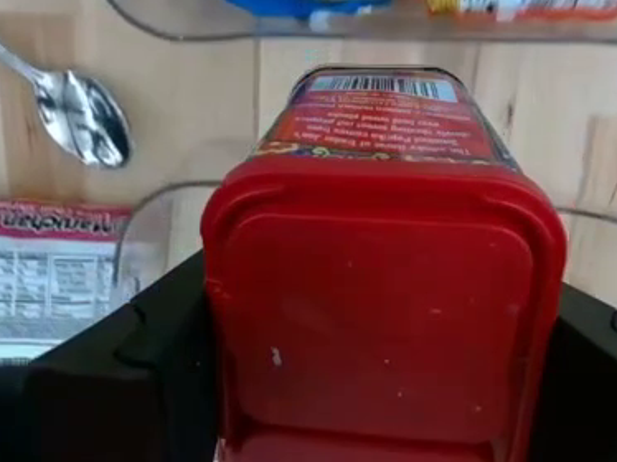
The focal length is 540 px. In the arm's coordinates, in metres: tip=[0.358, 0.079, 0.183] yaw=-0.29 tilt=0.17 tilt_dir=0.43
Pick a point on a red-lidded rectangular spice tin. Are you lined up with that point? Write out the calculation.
Red-lidded rectangular spice tin: at (383, 235)
Going straight down, the gripper lands at: (358, 262)
Gap right in the image: about -0.005 m (measured parallel to the ground, though from here the point appears right of the landing spot)
Gap up in the image: about 0.020 m
Image right, in the arm's axes = (cos(yaw), sin(yaw)) = (cos(-0.29), sin(-0.29)) = (0.958, -0.286)
Image up, in the arm's axes = (-sin(yaw), cos(yaw)) = (0.286, 0.958)
Move = gap right * image right + gap up * image up = -0.005 * (0.958, -0.286) + 0.020 * (0.286, 0.958) = (0.001, 0.021) m
Target = tip + move = (0.358, 0.079) + (0.001, 0.021) = (0.359, 0.100) m
Distance to move = sqrt(0.001^2 + 0.021^2) = 0.021 m
Lined up (within 0.02 m)? 0.021 >= 0.02, so no
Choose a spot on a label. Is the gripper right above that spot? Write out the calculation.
Label: at (365, 113)
Going straight down, the gripper lands at: (358, 262)
Gap right in the image: about -0.001 m
Gap up in the image: about 0.032 m
Image right, in the arm's axes = (cos(yaw), sin(yaw)) = (cos(-0.29), sin(-0.29)) = (0.958, -0.286)
Image up, in the arm's axes = (-sin(yaw), cos(yaw)) = (0.286, 0.958)
Move = gap right * image right + gap up * image up = -0.001 * (0.958, -0.286) + 0.032 * (0.286, 0.958) = (0.008, 0.031) m
Target = tip + move = (0.358, 0.079) + (0.008, 0.031) = (0.366, 0.110) m
Distance to move = sqrt(0.008^2 + 0.031^2) = 0.032 m
Lined up (within 0.02 m)? 0.032 >= 0.02, so no
